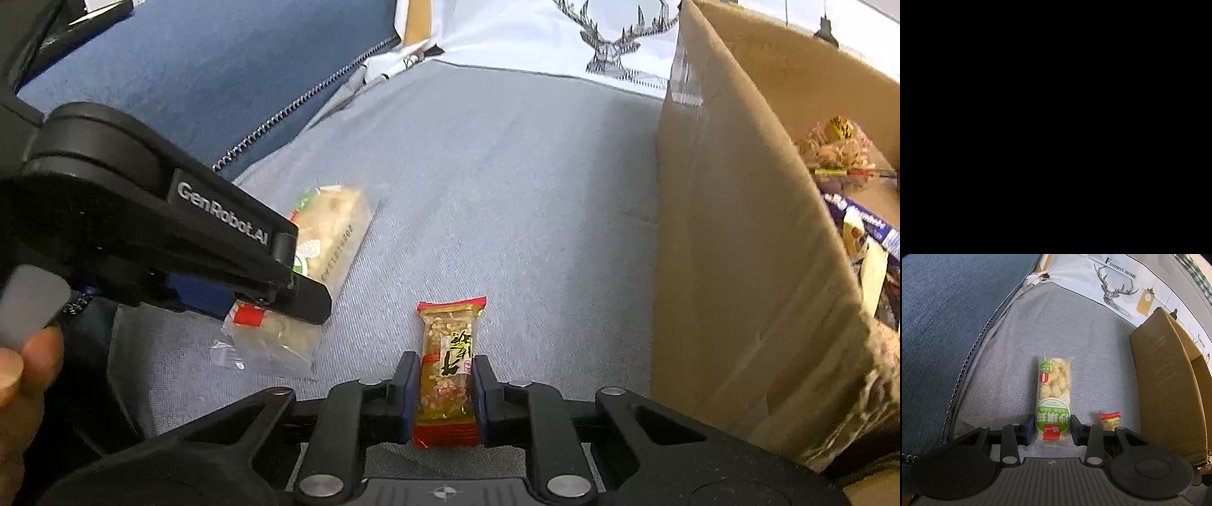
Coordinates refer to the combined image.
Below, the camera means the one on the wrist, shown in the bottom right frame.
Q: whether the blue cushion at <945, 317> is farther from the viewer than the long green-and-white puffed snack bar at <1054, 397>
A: Nope.
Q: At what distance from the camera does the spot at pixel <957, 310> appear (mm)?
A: 86mm.
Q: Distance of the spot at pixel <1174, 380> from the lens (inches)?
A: 6.9in.
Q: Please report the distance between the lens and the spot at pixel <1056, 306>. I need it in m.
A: 0.293m.
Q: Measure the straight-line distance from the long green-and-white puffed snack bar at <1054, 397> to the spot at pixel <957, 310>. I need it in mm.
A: 124mm.
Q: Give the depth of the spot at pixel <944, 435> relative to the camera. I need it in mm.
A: 99mm.
